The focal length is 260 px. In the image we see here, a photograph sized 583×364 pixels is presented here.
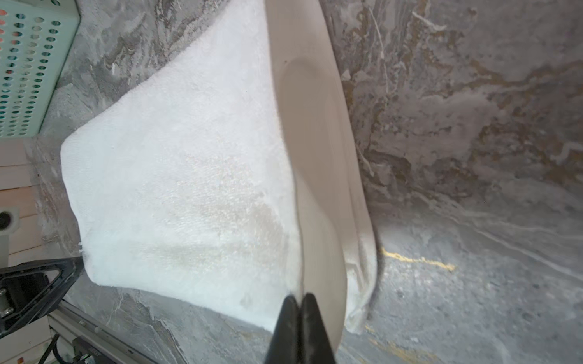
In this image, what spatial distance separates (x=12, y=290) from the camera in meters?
0.31

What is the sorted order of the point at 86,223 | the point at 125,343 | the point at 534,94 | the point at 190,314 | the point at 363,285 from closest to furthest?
the point at 534,94
the point at 363,285
the point at 190,314
the point at 86,223
the point at 125,343

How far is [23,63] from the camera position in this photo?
345 millimetres

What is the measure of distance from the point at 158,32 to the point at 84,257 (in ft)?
0.93

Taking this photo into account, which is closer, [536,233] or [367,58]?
[536,233]

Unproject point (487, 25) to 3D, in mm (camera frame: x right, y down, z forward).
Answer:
(83, -62, 103)

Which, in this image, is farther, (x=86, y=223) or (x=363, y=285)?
(x=86, y=223)

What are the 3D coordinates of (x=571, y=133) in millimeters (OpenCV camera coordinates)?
(107, -17, 96)

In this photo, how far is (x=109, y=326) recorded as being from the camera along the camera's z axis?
0.42 metres

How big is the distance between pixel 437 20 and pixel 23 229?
2.896 feet

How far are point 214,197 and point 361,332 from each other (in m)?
0.12

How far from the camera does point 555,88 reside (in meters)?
0.10

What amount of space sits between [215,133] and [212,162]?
0.057ft

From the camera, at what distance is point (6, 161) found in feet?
2.01

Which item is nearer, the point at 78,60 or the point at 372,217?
the point at 372,217

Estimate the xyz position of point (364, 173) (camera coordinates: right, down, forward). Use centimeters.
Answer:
(4.1, -0.5, 14.6)

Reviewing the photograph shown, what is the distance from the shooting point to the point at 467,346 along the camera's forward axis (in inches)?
5.19

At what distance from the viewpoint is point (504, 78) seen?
0.10m

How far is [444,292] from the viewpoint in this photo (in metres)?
0.13

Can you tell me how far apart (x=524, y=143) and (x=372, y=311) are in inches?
4.43

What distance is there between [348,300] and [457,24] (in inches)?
5.79

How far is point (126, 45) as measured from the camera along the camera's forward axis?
0.887 ft

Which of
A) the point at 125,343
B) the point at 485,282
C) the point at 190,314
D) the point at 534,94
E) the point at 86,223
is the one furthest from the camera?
the point at 125,343
